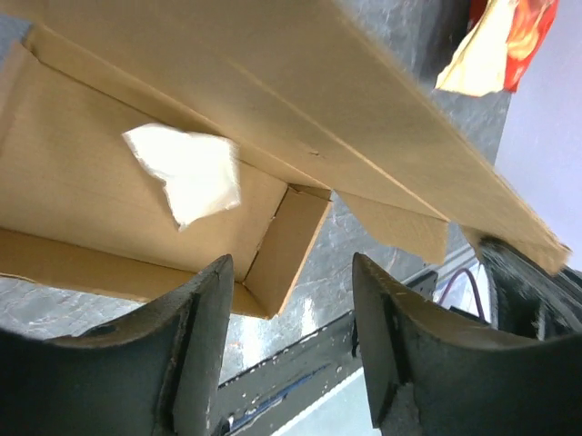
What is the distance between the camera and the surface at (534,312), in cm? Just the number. 16.8
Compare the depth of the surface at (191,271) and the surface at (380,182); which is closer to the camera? surface at (380,182)
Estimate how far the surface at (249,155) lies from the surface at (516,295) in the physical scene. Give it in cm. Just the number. 17.3
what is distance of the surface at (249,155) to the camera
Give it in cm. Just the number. 24.0
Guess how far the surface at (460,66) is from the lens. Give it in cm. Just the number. 36.1
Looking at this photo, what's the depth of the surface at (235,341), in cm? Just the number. 33.4
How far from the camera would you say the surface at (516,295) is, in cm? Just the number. 17.1
